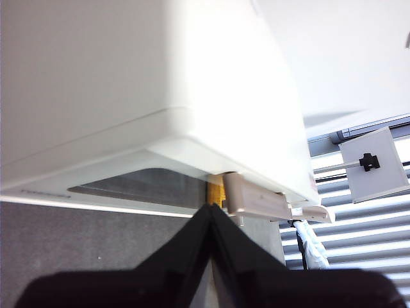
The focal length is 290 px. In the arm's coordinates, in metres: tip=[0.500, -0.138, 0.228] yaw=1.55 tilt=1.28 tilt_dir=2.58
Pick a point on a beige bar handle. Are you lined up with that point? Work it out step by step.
Beige bar handle: at (257, 201)
Going straight down, the gripper lands at: (204, 226)
Error right in the image ≈ 0.086 m
Error up in the image ≈ 0.048 m
Image right, in the arm's axes = (cos(yaw), sin(yaw)) = (cos(1.55), sin(1.55)) = (0.021, 1.000)
Image up, in the arm's axes = (-sin(yaw), cos(yaw)) = (-1.000, 0.021)
Move = error right × image right + error up × image up = 0.086 × (0.021, 1.000) + 0.048 × (-1.000, 0.021) = (-0.046, 0.087) m
New position = tip + move = (0.500, -0.138) + (-0.046, 0.087) = (0.454, -0.051) m
Distance to move = √((-0.046)² + 0.087²) = 0.098 m
Lined up (within 0.02 m)? 0.098 ≥ 0.02, so no
